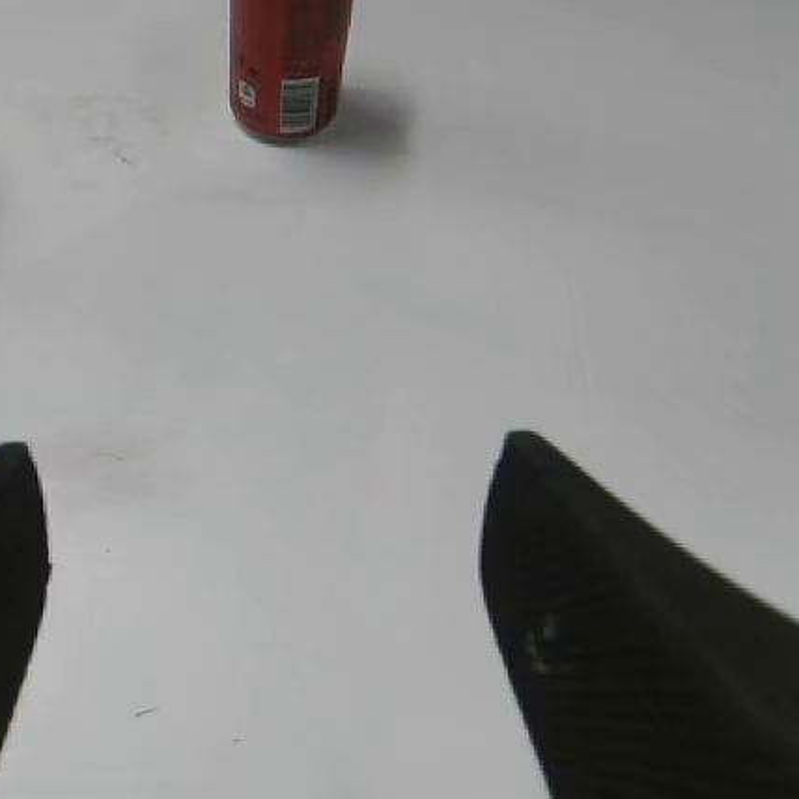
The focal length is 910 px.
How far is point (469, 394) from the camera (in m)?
0.373
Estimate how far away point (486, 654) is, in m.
0.314
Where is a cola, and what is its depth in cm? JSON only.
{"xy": [295, 21], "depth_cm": 39.0}
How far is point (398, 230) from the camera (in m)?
0.423
